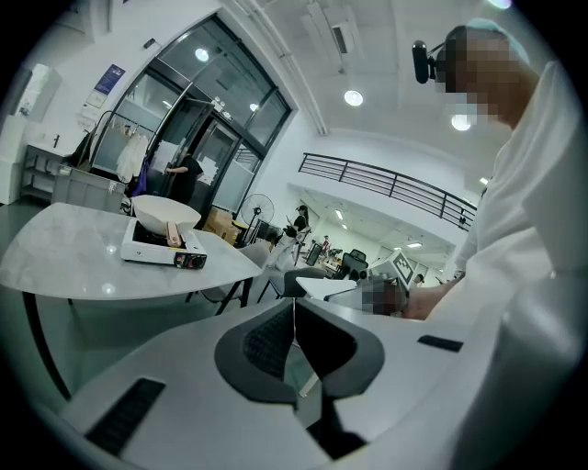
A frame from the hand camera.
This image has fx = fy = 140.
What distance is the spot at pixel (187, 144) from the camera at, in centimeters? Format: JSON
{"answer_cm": 205.1}

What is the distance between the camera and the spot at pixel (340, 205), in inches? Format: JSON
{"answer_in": 181.0}

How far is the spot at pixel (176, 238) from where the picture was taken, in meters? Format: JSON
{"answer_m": 0.280}

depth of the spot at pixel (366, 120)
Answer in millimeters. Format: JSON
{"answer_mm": 3215}

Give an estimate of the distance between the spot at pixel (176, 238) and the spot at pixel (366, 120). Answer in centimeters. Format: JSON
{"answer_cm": 515.3}

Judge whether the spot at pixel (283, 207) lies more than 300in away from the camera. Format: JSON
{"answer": false}

